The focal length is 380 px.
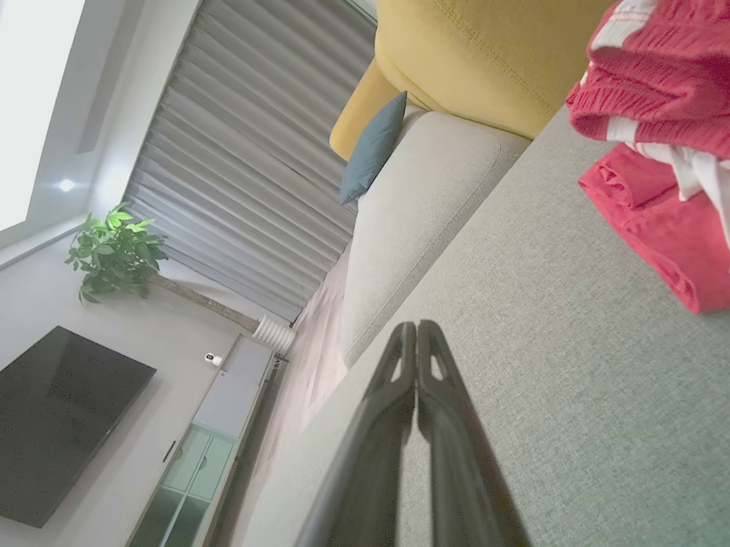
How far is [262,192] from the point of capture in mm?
3928

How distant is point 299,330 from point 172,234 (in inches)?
65.91

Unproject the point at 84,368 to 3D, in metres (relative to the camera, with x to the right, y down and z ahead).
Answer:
(-1.887, 0.651, 2.694)

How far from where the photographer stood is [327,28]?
10.926 ft

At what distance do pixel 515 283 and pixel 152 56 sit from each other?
4137mm

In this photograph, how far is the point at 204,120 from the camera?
3.701 metres

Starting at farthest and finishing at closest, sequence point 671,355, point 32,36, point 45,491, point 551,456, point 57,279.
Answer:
1. point 57,279
2. point 32,36
3. point 45,491
4. point 551,456
5. point 671,355

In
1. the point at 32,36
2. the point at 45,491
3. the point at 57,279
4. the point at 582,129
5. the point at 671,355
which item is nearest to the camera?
the point at 671,355

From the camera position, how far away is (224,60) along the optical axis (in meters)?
3.496

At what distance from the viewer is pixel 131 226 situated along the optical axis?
3564 mm

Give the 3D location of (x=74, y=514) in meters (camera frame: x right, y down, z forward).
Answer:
(-1.560, 1.297, 2.043)

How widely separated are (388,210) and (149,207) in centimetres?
382.8

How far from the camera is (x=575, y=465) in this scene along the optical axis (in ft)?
0.521

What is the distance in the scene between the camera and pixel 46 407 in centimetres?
237.0

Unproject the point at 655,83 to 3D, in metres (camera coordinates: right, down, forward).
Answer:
(0.132, -0.088, 0.159)

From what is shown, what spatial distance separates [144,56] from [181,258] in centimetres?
185.9

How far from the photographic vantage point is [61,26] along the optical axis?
8.463ft

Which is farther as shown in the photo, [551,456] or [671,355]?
[551,456]

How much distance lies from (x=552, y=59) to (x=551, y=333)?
1.410 feet

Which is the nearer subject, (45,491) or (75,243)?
(45,491)

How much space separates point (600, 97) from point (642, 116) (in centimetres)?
2.8

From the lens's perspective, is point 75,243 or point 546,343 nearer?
point 546,343

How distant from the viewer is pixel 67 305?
3086 mm
